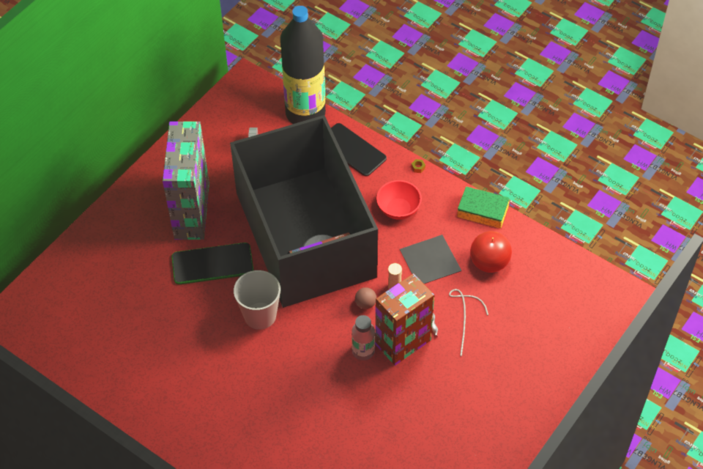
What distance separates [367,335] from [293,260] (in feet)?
0.65

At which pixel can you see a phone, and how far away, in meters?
(358, 150), 2.920 meters

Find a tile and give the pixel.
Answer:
[430,259]

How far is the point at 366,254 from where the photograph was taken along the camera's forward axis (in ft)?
8.74

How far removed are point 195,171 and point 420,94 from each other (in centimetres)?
145.7

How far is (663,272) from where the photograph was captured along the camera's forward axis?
11.912ft

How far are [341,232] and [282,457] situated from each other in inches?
20.16

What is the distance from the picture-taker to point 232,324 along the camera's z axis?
2687 millimetres

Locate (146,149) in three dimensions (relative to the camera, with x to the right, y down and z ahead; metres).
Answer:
(-0.457, -0.188, 3.054)

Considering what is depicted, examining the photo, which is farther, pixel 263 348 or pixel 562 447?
pixel 263 348

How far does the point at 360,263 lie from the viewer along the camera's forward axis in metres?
2.68

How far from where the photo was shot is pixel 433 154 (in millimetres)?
3861

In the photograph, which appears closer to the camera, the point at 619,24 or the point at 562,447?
the point at 562,447

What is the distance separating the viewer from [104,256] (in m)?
2.78

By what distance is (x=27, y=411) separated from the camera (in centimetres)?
245.0

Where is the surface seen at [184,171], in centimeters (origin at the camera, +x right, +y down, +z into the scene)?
(-32.2, -12.1, 265.0)

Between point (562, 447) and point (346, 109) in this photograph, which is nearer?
point (562, 447)

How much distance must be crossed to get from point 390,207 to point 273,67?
52.10 inches

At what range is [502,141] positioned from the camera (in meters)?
3.89
